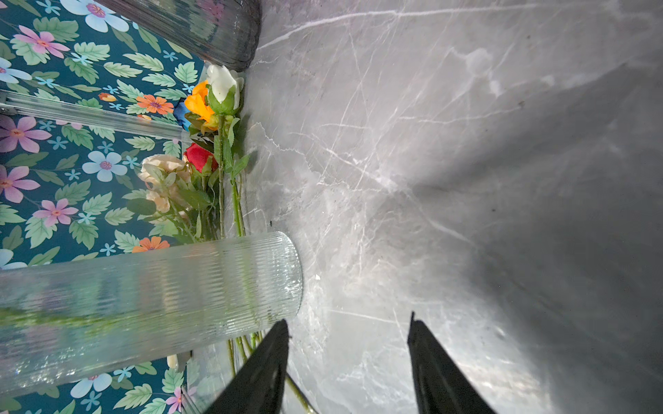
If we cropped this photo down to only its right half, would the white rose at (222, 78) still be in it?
no
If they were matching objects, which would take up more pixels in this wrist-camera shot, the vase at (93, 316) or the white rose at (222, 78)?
the vase
